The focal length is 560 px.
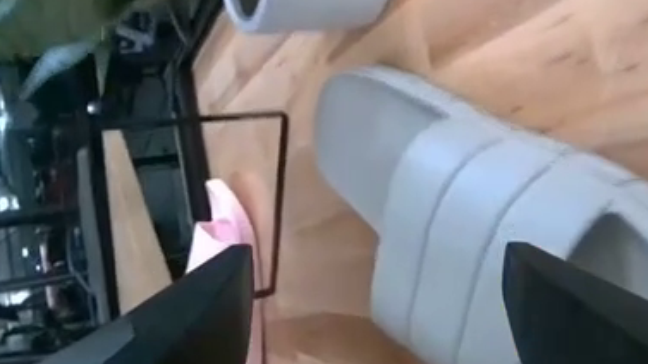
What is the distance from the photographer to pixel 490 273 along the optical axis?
189 mm

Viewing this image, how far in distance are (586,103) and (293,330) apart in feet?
1.314

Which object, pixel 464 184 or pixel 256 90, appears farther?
pixel 256 90

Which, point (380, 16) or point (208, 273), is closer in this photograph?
point (208, 273)

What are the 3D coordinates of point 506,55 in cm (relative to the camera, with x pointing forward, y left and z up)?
(24.0, -7.9, 5.5)

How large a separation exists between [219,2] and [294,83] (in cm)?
21.0

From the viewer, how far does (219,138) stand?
70.6 cm

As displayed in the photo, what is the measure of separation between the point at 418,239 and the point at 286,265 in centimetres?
33.8

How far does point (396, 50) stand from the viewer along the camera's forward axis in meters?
0.317

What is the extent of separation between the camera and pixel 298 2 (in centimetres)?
29.6

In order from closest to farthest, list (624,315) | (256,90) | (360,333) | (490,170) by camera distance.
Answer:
(624,315) → (490,170) → (360,333) → (256,90)

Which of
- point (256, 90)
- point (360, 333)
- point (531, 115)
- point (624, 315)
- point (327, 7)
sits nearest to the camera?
point (624, 315)

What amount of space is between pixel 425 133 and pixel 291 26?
0.136 metres

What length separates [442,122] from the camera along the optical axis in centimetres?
21.8

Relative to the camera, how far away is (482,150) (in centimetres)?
20.1

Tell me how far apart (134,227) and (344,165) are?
130mm

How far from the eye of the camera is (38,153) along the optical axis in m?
3.493

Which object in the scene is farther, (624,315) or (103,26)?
(103,26)

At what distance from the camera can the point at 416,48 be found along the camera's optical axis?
29.8 centimetres

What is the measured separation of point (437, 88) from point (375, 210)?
0.072 metres

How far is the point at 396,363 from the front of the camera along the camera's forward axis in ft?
1.201

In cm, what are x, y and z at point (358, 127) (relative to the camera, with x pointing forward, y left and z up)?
(30.9, -1.9, 3.0)

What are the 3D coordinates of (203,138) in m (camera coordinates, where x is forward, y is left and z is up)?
(0.780, 0.168, 0.062)
